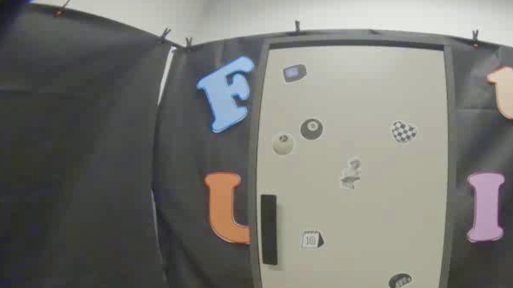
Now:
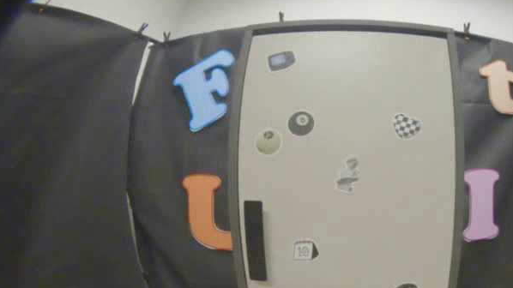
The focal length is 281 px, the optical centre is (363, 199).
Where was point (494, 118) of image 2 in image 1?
[501, 124]
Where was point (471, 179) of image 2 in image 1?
[476, 182]
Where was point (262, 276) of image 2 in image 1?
[273, 261]
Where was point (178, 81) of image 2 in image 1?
[201, 84]
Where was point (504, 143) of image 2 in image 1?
[511, 148]
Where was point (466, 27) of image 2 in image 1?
[474, 35]
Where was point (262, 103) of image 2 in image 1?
[278, 110]
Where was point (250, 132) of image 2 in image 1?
[267, 135]
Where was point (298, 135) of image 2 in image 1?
[309, 139]
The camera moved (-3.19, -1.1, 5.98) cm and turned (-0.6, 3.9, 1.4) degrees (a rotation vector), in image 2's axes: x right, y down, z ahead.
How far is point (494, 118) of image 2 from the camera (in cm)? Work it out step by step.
Same point in image 1: (501, 124)
Lens distortion: too large to triangulate
Depth by eye ≈ 98.0 cm
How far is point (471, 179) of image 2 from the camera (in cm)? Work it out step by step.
Same point in image 1: (476, 182)
Lens distortion: too large to triangulate
Depth by eye ≈ 98.6 cm
